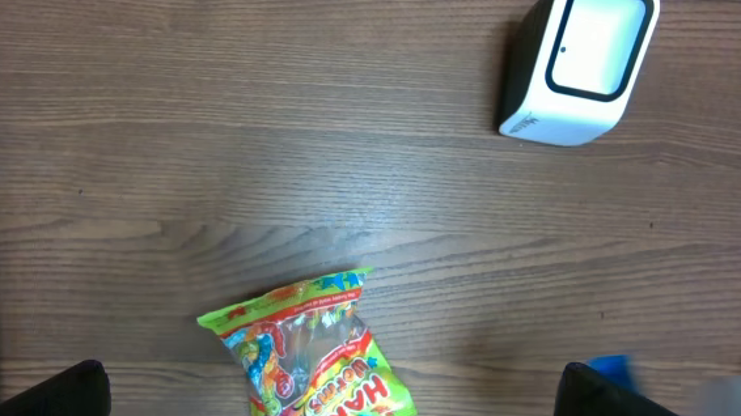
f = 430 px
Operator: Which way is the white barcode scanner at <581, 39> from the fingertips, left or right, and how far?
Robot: Right by 0.205m.
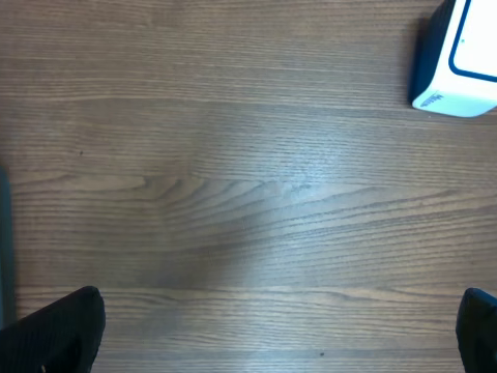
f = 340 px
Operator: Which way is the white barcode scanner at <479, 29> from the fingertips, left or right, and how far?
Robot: Right by 0.206m.
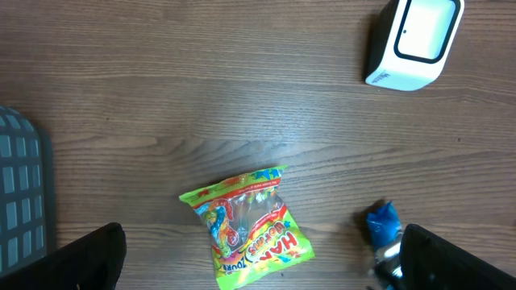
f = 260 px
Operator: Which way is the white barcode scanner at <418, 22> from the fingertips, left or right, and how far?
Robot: Right by 0.206m.
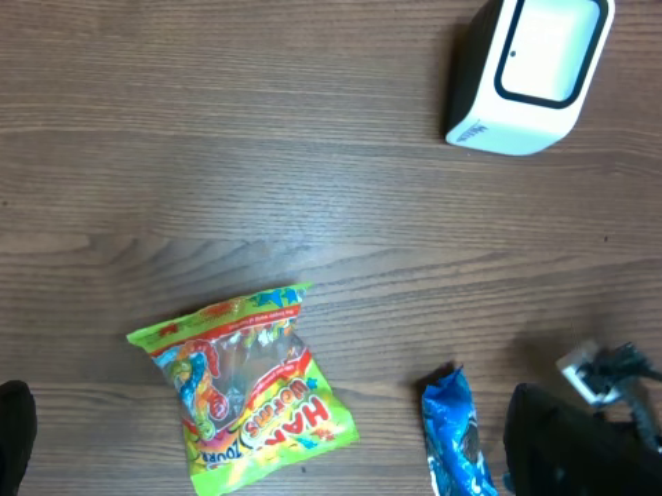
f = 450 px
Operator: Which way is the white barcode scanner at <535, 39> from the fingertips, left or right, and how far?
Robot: Right by 0.206m.
